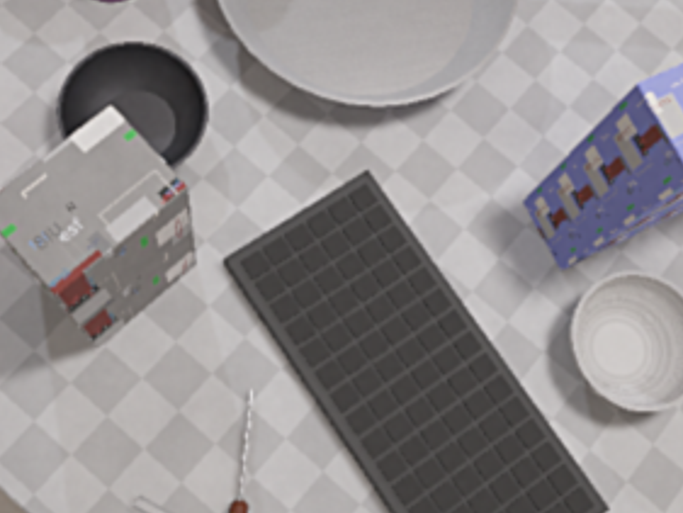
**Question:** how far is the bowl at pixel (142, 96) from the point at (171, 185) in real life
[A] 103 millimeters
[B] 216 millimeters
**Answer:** [B]

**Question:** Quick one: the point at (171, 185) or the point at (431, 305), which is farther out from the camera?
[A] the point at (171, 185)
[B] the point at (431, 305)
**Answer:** [B]

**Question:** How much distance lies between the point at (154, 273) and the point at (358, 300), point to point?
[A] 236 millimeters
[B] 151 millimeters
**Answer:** [B]

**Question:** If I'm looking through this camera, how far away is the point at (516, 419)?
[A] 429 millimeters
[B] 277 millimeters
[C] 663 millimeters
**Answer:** [C]

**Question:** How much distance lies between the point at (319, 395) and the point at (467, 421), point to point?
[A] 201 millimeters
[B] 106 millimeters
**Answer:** [B]

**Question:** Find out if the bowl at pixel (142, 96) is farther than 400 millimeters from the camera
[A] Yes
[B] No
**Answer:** [A]

